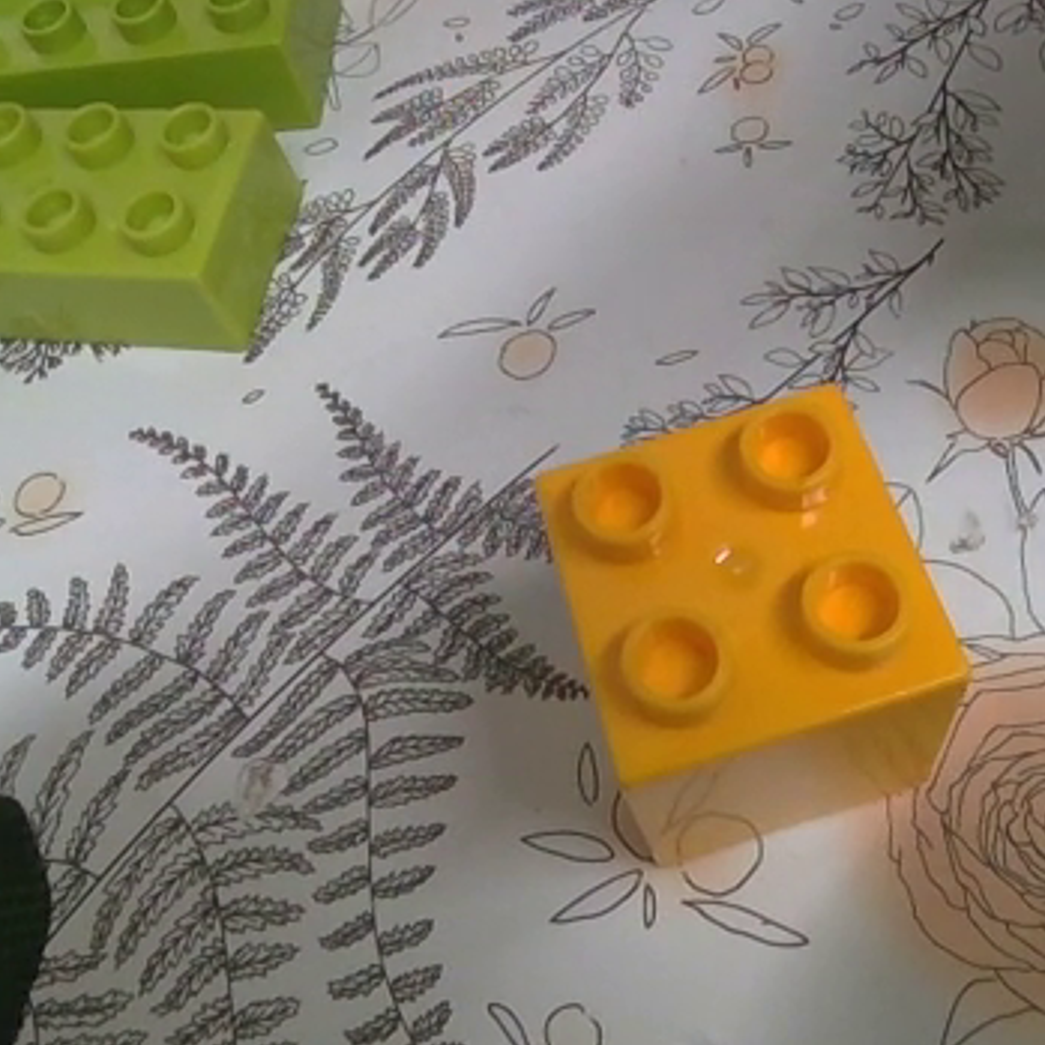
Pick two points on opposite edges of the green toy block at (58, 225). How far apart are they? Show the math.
True size ~ 3.4 cm
Edge pixels: (52, 340), (64, 113)
Size in the image = sqrt((64 - 52)**2 + (340 - 113)**2) = 227 px
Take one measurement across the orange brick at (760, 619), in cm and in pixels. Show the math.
True size ~ 3.1 cm
Edge pixels: (591, 673), (922, 569)
Size in the image = sqrt((922 - 591)**2 + (673 - 569)**2) = 347 px
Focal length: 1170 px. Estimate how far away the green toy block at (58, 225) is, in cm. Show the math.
Distance = focal length * true size / size in the image = 1170 * 3.4 / 227 = 17.5 cm
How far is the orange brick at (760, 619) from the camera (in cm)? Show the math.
Distance = focal length * true size / size in the image = 1170 * 3.1 / 347 = 10.5 cm
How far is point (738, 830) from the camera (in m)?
0.124
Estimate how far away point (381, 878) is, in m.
0.133
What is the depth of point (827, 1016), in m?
0.120
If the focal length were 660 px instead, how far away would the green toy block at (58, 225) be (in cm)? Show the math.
Distance = focal length * true size / size in the image = 660 * 3.4 / 227 = 9.9 cm
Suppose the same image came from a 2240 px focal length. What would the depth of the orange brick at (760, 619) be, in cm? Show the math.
Distance = focal length * true size / size in the image = 2240 * 3.1 / 347 = 20.0 cm
